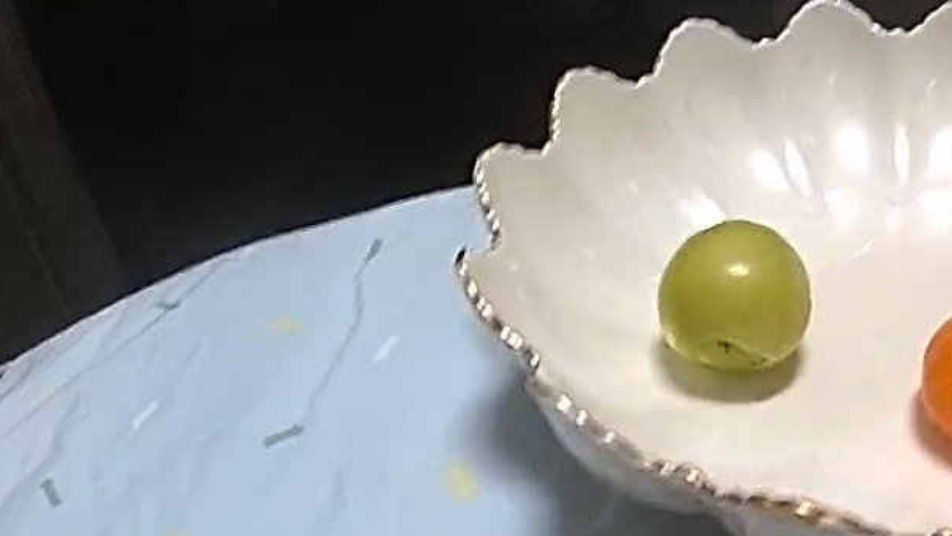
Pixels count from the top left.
1. If the image were cropped to keep only x < width / 2, would the green fruit near column 732, row 292 be cut out?
A. no
B. yes
B
2. Suppose someone pokes the blue cloth near column 224, row 499 so it slides right in the picture; does it go toward the centre or away from the centre of the frame?
A. away from the centre
B. toward the centre
B
